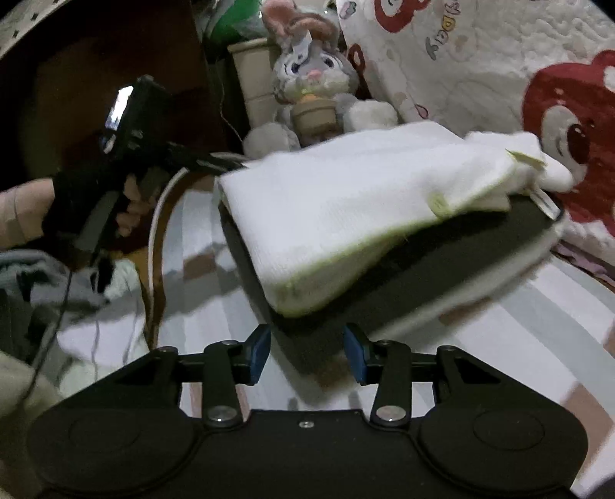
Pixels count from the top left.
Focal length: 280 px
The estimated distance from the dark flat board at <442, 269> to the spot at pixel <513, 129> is 32.2 cm.
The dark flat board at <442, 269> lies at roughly 20.1 cm from the camera.
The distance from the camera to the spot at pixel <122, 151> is 20.6 cm.
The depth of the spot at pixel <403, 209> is 17.6 cm.
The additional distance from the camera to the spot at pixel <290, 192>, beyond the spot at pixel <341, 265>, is 2.9 cm.
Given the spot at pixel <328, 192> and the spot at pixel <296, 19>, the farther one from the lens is the spot at pixel <296, 19>.
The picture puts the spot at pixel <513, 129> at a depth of 32.0 cm.
